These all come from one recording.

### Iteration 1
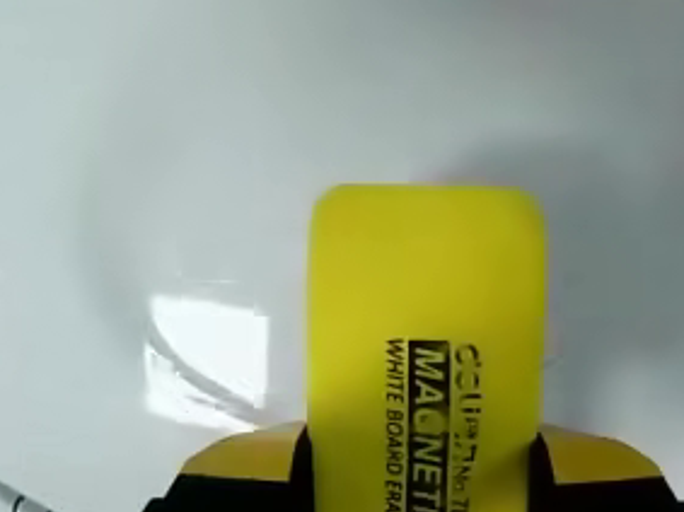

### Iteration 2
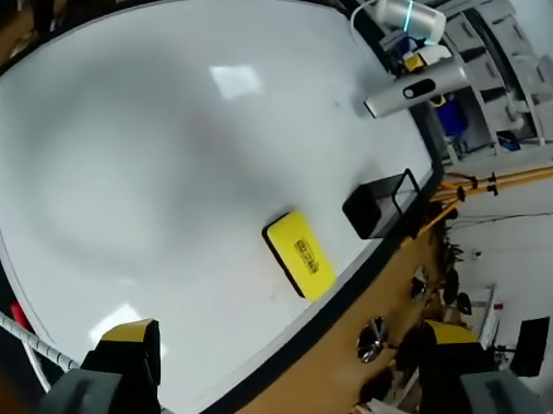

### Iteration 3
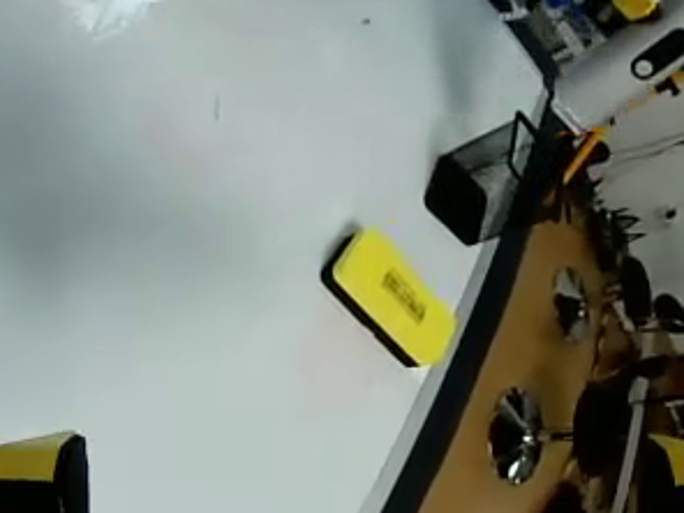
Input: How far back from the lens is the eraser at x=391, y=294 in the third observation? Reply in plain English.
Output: Roughly 13.6 inches from the viewpoint.

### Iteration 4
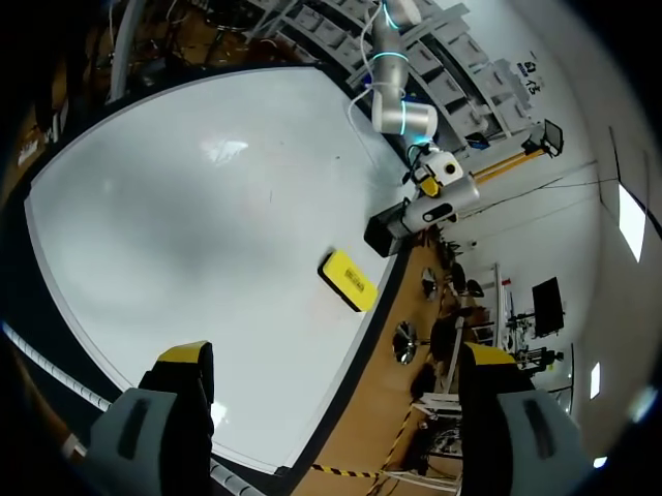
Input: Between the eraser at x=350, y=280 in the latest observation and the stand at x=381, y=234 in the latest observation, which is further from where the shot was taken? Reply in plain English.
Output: The stand is the farther one.
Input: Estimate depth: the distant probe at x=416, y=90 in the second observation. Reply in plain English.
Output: I'd estimate 10.4 inches.

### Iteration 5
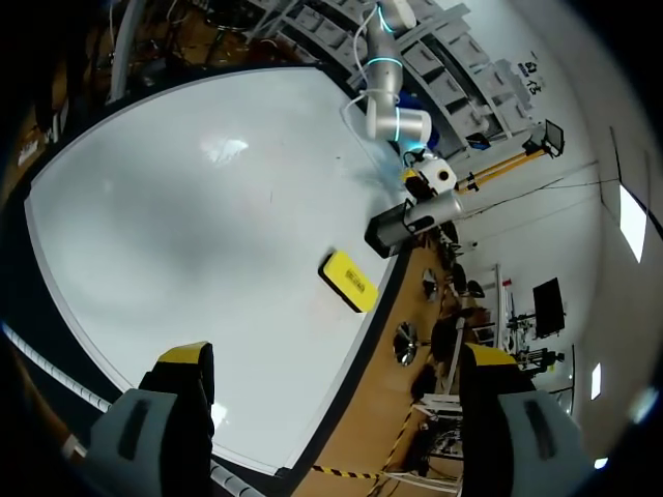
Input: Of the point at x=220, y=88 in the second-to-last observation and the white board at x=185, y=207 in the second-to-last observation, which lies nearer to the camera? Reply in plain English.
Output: Closer: the white board at x=185, y=207 in the second-to-last observation
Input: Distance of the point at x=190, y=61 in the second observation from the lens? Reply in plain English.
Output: 10.4 inches.
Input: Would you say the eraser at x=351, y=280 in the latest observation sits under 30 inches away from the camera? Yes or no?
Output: Yes
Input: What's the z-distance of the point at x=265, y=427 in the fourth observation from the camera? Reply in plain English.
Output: Somewhere near 8.2 inches.
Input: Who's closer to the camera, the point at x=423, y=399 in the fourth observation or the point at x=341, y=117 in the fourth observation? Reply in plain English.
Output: It looks like the point at x=341, y=117 in the fourth observation is nearer.
